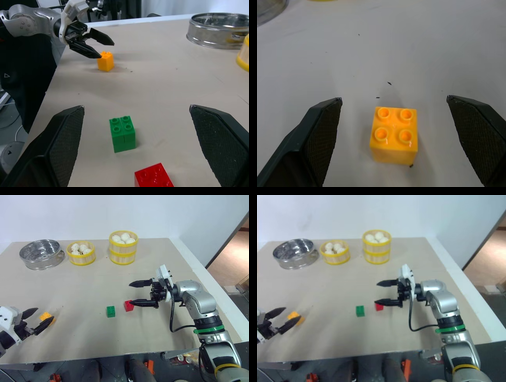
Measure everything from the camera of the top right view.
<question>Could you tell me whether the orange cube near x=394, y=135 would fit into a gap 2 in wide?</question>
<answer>Yep.</answer>
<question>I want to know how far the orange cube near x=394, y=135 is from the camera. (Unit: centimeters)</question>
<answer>About 11 cm.</answer>
